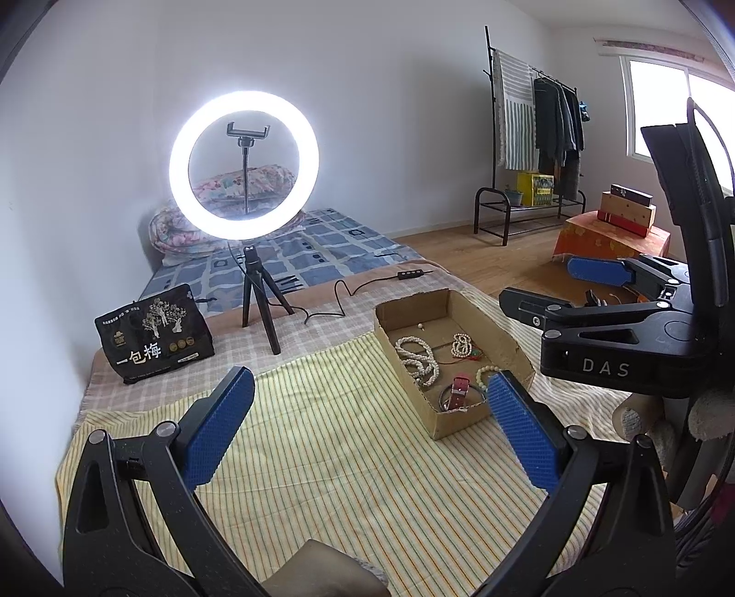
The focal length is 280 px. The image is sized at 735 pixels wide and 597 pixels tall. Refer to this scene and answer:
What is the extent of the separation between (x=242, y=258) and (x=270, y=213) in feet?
2.092

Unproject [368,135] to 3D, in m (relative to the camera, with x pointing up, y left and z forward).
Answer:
(1.000, 0.003, 1.638)

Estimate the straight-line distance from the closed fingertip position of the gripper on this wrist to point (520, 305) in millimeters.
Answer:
88

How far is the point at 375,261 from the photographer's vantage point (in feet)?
2.905

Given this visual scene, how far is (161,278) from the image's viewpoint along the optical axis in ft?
3.011

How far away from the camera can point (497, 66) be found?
53.89 inches

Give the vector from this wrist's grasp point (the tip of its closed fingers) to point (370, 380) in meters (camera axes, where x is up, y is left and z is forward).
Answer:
(-0.105, -0.004, 0.296)

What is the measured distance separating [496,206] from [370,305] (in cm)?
163.1

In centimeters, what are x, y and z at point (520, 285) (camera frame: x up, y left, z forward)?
(2.3, -78.3, 131.8)

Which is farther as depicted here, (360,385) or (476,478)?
(360,385)

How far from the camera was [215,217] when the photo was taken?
417 mm

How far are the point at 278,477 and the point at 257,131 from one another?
1.623 ft

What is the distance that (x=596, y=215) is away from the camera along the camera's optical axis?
1.466m

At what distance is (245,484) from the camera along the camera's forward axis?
0.264 m

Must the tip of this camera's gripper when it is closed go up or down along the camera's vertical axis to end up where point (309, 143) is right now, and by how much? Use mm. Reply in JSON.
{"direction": "up", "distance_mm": 278}

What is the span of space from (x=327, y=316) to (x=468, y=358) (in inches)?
12.02

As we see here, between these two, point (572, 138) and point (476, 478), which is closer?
point (476, 478)

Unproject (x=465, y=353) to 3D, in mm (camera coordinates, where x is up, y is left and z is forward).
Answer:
(-107, -162, 448)

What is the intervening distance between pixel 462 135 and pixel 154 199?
84.15 inches

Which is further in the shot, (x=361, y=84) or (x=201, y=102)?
(x=361, y=84)

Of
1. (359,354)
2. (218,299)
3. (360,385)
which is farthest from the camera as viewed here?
(218,299)

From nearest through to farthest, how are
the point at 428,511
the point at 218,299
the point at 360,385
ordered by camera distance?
the point at 428,511 → the point at 360,385 → the point at 218,299

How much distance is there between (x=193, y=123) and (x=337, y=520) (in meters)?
0.564

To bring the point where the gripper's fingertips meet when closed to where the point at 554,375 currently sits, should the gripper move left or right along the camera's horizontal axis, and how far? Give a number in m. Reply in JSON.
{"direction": "right", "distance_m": 0.075}

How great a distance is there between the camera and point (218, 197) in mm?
996

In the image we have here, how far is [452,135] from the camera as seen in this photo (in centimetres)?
187.0

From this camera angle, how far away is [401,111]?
164.4cm
